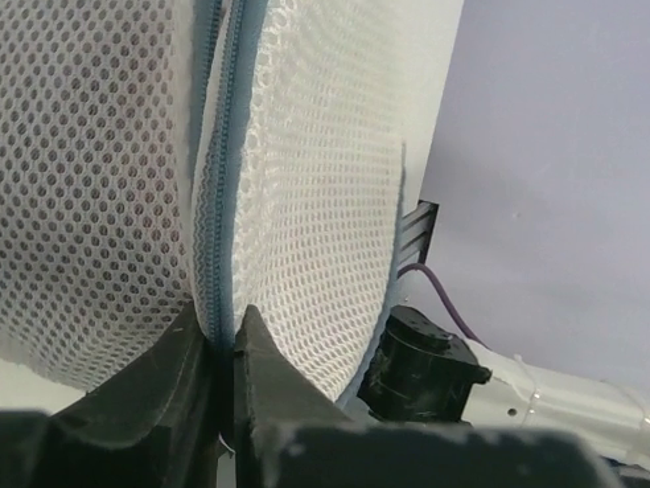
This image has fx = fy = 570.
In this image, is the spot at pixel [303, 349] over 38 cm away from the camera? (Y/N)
N.

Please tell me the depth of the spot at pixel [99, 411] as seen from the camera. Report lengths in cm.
7.3 cm.

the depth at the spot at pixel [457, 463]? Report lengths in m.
0.033 m.

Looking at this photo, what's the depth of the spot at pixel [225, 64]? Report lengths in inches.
4.3 in.

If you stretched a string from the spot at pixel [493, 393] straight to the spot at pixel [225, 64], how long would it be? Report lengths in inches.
16.0 in.

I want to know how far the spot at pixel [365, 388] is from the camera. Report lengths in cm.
47.0 cm.

